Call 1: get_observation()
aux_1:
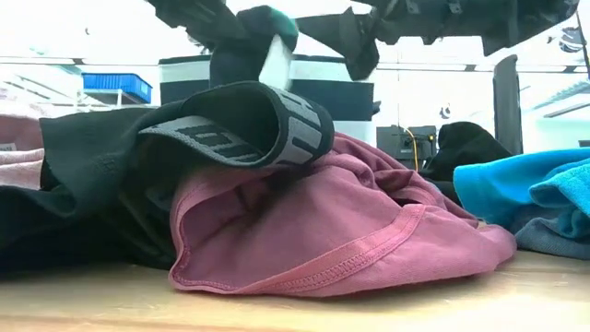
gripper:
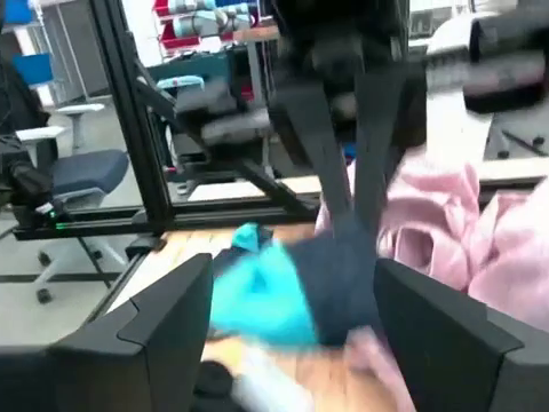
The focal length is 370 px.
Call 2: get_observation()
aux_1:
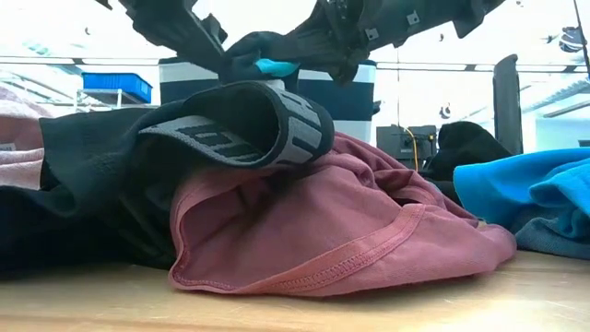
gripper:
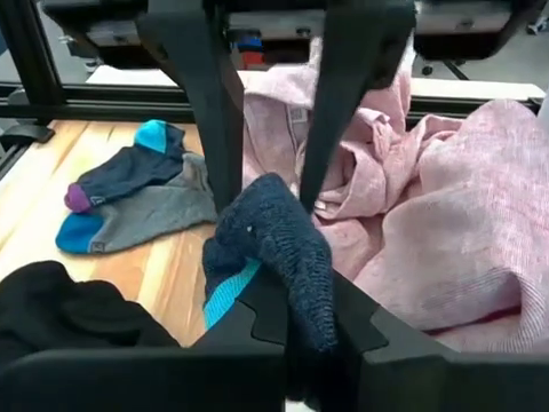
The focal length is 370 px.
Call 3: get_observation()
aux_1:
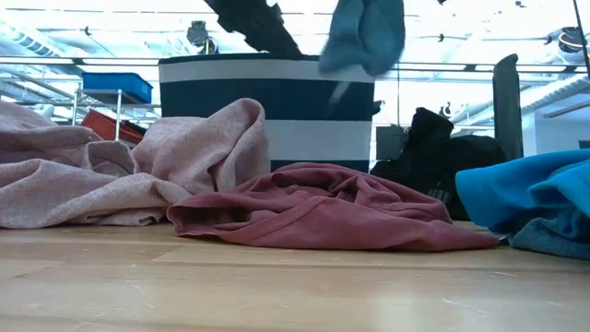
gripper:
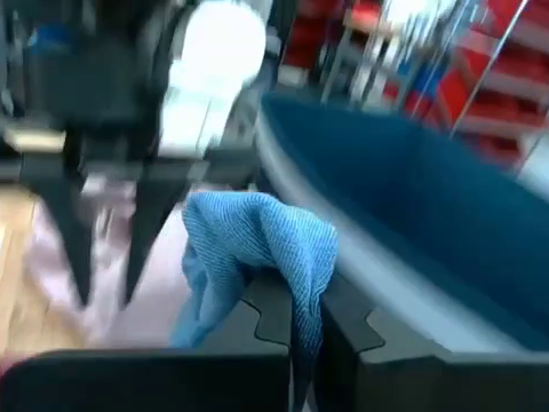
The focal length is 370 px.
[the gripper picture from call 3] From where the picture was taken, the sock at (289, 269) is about 3.4 in away.
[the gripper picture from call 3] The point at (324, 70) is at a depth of 168.3 in.
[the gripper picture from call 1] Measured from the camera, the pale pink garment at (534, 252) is 7.8 in away.
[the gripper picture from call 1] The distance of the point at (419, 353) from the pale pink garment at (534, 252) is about 6.1 in.
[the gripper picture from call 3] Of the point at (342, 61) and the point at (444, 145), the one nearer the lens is the point at (444, 145).
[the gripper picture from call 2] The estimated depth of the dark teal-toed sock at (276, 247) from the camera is 3.6 in.
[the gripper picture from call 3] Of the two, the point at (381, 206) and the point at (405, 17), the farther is the point at (405, 17).
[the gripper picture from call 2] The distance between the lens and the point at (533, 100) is 22.0 in.
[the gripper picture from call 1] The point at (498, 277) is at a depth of 8.8 in.
